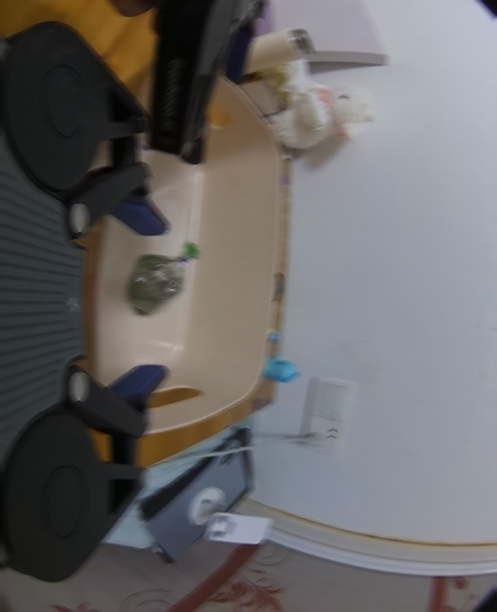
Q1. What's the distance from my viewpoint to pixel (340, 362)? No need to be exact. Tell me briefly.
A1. 0.56 m from the camera.

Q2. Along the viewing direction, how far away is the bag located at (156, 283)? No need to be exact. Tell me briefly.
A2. Close to 0.29 m.

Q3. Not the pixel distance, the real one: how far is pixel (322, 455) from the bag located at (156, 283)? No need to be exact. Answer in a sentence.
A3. I'd say 0.55 m.

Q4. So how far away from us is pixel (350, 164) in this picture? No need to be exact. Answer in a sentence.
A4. It's about 0.54 m away.

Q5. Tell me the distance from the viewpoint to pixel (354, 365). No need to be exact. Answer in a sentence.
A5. I'd estimate 0.54 m.

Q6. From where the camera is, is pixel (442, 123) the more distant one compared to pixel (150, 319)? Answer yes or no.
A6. Yes

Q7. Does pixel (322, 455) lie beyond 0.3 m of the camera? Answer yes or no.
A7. Yes

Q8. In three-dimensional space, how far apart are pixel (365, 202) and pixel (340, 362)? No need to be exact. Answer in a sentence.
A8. It's about 0.34 m.

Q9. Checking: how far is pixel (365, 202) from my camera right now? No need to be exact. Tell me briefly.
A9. 0.53 m from the camera.

